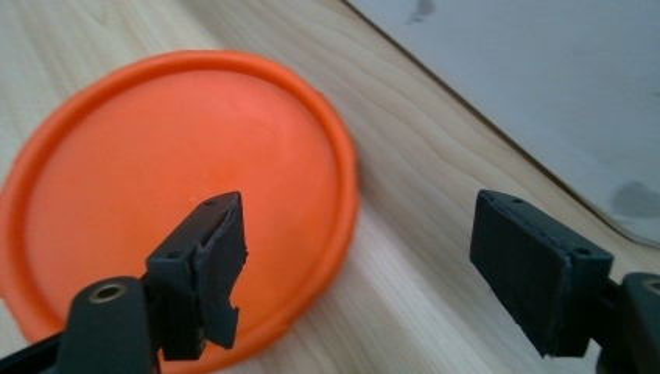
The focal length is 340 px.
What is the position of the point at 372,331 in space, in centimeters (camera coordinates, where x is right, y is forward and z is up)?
(1.8, 14.1, -6.0)

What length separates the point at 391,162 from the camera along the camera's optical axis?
174 mm

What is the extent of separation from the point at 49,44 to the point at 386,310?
25.2 cm

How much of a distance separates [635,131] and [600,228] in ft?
0.179

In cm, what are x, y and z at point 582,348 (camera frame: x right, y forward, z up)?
(5.1, 6.8, -3.3)

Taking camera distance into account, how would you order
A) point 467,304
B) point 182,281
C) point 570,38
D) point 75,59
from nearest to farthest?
point 182,281
point 570,38
point 467,304
point 75,59

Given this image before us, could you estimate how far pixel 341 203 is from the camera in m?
0.150

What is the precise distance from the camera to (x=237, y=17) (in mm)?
220

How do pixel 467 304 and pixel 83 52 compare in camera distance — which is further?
pixel 83 52

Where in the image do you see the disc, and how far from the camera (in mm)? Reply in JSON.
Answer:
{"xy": [179, 179], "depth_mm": 162}

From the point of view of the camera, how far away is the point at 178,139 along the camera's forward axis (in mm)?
169

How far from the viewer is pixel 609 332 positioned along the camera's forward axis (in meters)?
0.063

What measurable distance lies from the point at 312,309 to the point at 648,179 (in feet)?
0.471

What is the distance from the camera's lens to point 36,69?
0.199 meters

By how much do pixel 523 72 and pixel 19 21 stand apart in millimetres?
299

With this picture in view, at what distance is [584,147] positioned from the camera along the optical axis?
143 mm

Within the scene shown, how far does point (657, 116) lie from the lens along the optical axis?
0.383ft

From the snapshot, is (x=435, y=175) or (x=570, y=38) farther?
(x=435, y=175)
